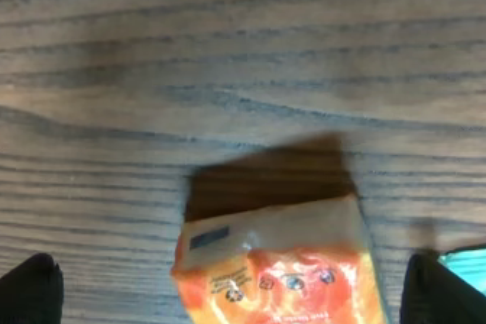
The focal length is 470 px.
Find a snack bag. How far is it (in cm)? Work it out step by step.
Position in the image: (274, 271)
Endpoints: (187, 309), (376, 284)
Span in pixels = sqrt((376 - 187)^2 + (309 - 284)^2) = 191 px
Physical span: about 4.8 cm
Depth = focal length * physical span / span in pixels = 470 * 4.8 / 191 = 11.8 cm
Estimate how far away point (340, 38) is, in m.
0.12
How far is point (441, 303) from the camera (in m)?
0.07
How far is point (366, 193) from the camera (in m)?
0.13
